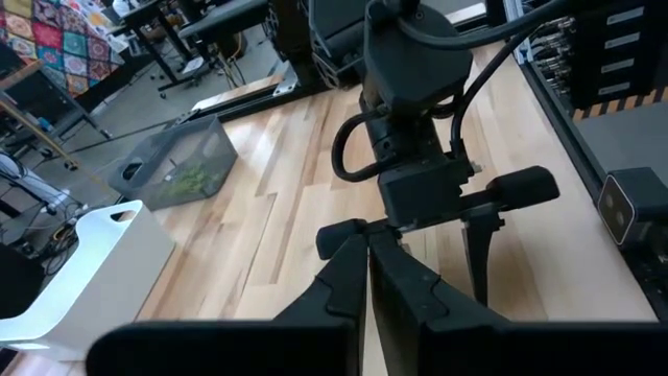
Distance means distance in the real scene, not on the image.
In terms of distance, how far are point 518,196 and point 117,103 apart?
603.8 centimetres

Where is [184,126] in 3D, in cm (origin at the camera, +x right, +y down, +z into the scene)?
(-28.2, -11.8, 62.1)

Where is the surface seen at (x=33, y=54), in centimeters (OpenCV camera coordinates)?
(-418.0, -187.9, 461.7)

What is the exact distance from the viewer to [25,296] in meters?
2.140

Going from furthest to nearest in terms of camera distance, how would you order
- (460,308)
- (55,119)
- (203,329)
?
1. (55,119)
2. (460,308)
3. (203,329)

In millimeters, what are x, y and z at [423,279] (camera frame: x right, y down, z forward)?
(19, 19, 74)

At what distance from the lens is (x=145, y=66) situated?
216.81 inches

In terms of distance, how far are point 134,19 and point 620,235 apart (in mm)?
4628

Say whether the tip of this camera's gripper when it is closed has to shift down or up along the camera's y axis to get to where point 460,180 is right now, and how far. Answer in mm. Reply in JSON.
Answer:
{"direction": "up", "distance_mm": 26}

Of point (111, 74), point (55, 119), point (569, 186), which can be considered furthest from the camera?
point (111, 74)

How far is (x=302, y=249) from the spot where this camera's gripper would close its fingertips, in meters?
0.299

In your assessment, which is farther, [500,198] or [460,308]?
[500,198]

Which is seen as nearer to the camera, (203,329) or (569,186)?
(203,329)

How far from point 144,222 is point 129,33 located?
15.324ft

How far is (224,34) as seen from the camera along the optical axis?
40.05 inches

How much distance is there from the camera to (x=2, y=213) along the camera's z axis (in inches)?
122.81

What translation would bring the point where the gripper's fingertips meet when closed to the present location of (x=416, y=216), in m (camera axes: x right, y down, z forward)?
(0.042, -0.003, 0.109)

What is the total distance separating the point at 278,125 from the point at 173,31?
14.868ft

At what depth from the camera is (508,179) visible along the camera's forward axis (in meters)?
0.245

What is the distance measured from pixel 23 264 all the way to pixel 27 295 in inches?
9.50

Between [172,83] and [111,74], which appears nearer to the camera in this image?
[172,83]

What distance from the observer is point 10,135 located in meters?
4.000

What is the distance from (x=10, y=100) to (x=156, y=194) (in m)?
4.429

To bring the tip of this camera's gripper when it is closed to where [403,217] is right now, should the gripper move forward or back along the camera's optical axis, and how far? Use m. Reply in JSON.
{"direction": "forward", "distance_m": 0.110}

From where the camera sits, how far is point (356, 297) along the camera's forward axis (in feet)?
0.216

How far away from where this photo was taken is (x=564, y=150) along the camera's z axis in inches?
13.89

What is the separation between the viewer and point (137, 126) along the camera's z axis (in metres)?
3.912
